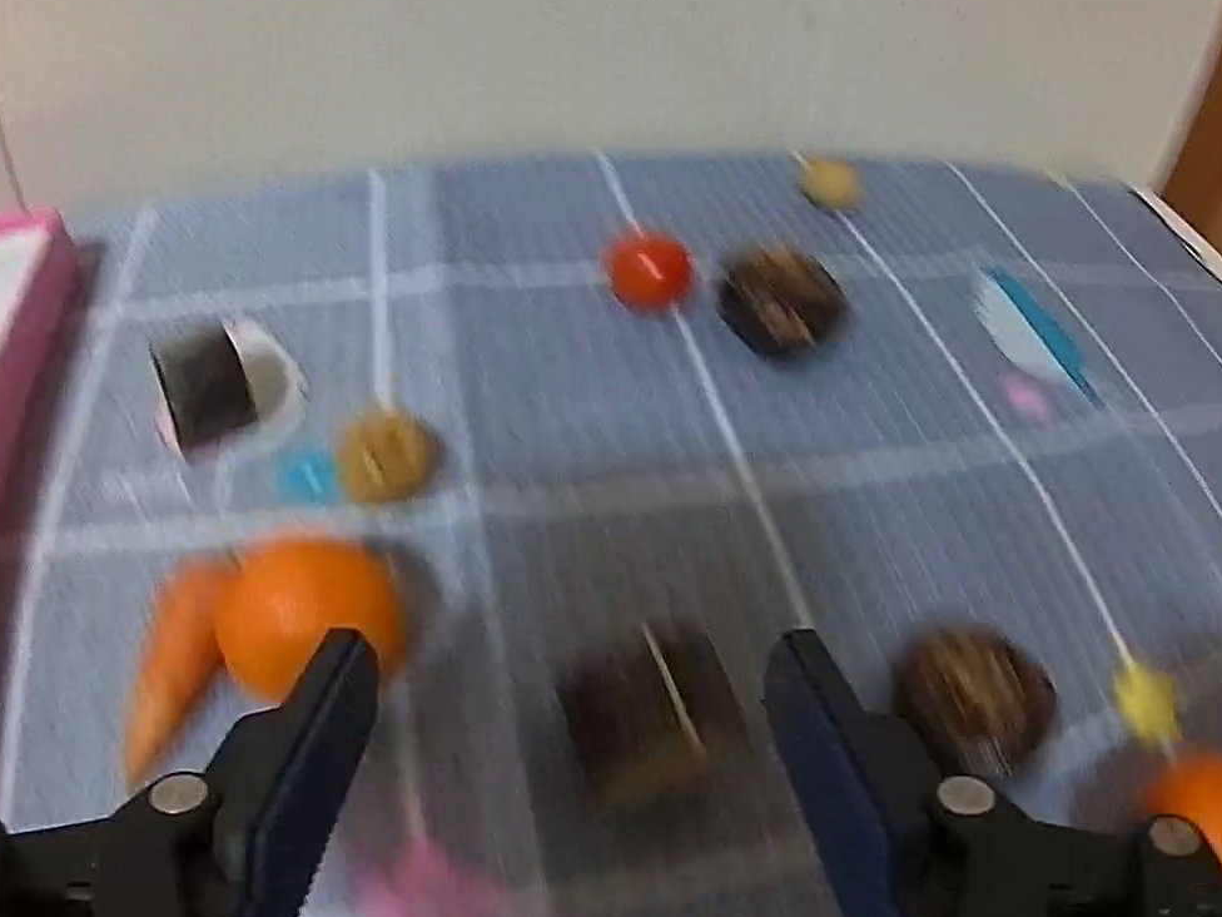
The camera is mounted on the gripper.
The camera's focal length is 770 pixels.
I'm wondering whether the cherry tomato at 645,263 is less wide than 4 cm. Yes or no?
Yes.
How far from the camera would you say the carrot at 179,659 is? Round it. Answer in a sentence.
Looking through the camera, the carrot at 179,659 is about 15 cm away.
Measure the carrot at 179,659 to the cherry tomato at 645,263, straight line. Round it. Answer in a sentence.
From the carrot at 179,659 to the cherry tomato at 645,263 it is 19 cm.
